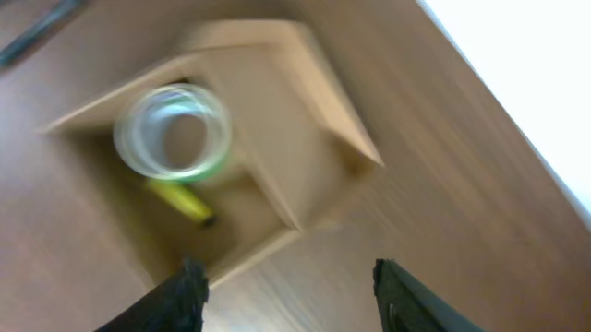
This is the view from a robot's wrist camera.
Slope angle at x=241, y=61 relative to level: 46°
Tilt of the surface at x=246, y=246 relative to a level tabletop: 1°
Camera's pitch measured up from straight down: 10°
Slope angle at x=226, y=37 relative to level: 70°
